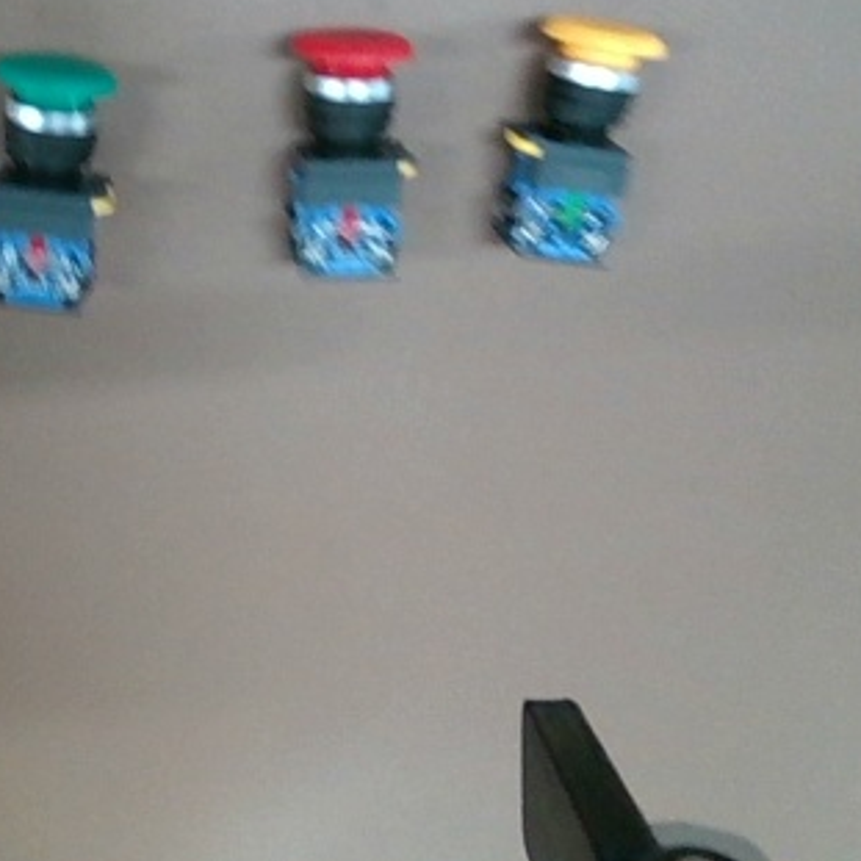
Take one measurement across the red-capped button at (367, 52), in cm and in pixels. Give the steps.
True size: about 3.7 cm
Edges: (292, 52), (411, 52)
Apparent size = 411 - 292 = 119 px
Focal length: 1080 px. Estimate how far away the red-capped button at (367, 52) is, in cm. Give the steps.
Depth = focal length * true size / apparent size = 1080 * 3.7 / 119 = 33.6 cm
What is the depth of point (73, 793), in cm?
45.5
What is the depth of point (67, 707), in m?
0.438
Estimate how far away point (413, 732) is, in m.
0.463
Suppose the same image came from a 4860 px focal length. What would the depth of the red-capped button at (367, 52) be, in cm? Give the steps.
Depth = focal length * true size / apparent size = 4860 * 3.7 / 119 = 151.1 cm
